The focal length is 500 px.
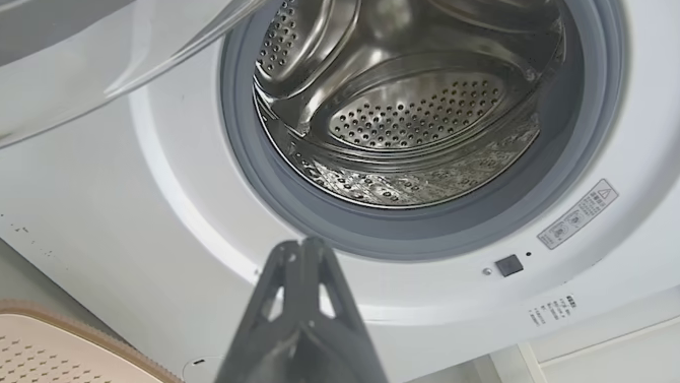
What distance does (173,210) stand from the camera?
50.5 centimetres

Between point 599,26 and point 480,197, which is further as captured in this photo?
point 480,197

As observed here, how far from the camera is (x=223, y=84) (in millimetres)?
458

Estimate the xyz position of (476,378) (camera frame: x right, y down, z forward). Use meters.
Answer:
(0.480, 0.660, 1.749)

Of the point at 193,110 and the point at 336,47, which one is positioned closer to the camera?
the point at 193,110

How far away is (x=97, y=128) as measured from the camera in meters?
0.464

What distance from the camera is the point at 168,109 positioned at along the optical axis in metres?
0.469

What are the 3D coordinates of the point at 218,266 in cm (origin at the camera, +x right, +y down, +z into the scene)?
(-13.3, 8.2, 53.8)

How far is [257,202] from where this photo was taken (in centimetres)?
51.2

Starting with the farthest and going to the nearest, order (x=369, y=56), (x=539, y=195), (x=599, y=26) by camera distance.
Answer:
1. (x=369, y=56)
2. (x=539, y=195)
3. (x=599, y=26)

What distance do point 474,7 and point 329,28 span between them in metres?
0.216

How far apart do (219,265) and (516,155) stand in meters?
0.330

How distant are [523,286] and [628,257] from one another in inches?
4.02

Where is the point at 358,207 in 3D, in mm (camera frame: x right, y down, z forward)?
(20, 19, 558)

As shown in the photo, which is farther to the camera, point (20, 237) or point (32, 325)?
point (20, 237)

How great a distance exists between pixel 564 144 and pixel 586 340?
1464mm

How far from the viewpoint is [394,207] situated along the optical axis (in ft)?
1.840

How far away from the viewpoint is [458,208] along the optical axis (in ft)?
1.772

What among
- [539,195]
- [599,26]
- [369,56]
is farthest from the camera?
[369,56]

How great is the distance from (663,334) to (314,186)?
157.1 cm

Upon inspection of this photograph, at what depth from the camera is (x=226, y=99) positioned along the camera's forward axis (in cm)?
46.3

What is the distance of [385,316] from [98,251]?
13.07 inches

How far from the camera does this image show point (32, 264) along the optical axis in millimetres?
571
